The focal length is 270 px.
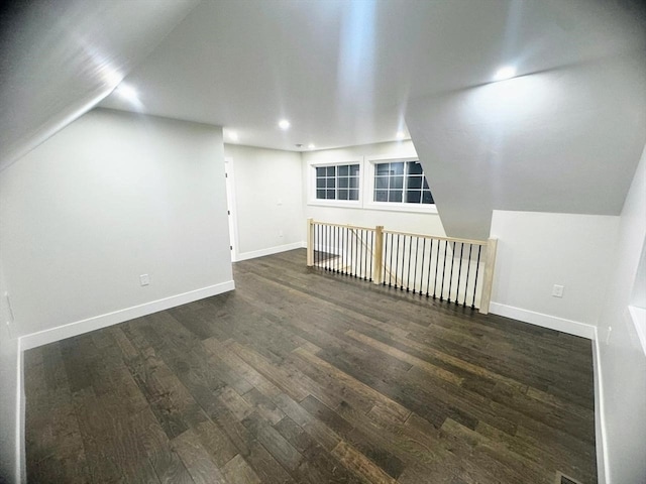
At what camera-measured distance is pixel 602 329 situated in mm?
2379

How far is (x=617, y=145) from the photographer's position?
2.12m

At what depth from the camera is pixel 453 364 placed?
7.75ft

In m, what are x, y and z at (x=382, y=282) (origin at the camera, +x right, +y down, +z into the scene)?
(0.96, 0.67, 4.41)

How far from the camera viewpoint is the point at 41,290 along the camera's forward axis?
2.66m

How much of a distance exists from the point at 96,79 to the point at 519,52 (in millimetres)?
2407

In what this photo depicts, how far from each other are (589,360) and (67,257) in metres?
5.14

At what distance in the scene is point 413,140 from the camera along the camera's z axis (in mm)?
3051

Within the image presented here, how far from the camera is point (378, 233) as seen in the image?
427cm

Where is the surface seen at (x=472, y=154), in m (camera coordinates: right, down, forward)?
(1.56, -0.91, 2.81)

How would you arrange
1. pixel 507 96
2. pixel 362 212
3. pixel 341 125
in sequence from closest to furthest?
pixel 507 96 < pixel 341 125 < pixel 362 212

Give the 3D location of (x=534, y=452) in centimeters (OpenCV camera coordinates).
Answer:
(125, 124, 160)

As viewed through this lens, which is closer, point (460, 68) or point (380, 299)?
point (460, 68)

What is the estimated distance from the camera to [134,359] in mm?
2463

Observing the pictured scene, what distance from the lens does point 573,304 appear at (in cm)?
288

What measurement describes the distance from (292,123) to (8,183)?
282cm

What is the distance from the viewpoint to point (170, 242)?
11.3ft

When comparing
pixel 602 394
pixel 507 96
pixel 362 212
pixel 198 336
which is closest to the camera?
pixel 602 394

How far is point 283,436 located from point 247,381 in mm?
601

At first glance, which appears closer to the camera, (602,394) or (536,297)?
(602,394)

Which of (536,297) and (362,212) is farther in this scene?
(362,212)

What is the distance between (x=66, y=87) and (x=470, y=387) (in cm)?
293

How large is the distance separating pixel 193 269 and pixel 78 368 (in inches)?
62.3
